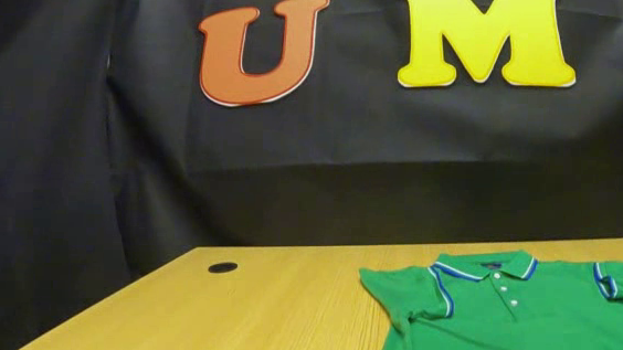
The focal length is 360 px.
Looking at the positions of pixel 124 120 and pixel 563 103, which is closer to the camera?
pixel 563 103

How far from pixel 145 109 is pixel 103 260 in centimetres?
41.0

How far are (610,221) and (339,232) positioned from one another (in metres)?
0.57

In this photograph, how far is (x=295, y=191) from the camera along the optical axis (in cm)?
73.4

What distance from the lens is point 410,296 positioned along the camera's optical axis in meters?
0.41

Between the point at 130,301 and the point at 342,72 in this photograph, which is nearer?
the point at 130,301

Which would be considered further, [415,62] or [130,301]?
[415,62]

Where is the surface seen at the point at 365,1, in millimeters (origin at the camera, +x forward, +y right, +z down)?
(735, 89, -468)

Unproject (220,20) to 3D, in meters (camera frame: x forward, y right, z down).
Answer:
(0.836, -0.261, -0.471)

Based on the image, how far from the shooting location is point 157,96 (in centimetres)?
81.5

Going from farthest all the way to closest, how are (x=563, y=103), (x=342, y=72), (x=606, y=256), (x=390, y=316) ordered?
(x=342, y=72)
(x=563, y=103)
(x=606, y=256)
(x=390, y=316)

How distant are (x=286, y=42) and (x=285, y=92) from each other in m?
0.15

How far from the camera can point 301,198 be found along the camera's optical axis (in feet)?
2.40

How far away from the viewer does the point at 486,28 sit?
24.65 inches

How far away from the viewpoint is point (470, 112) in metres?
0.63

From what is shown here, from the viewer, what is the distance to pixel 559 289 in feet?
1.17

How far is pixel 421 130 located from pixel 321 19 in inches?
15.29

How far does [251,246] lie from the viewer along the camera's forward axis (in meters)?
0.77

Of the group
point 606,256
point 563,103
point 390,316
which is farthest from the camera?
point 563,103

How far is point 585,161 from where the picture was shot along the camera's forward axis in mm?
548

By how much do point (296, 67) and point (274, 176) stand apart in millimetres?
277

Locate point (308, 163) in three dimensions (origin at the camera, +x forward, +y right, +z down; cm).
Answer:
(73.0, -0.6, -2.6)

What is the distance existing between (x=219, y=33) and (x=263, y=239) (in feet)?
1.96
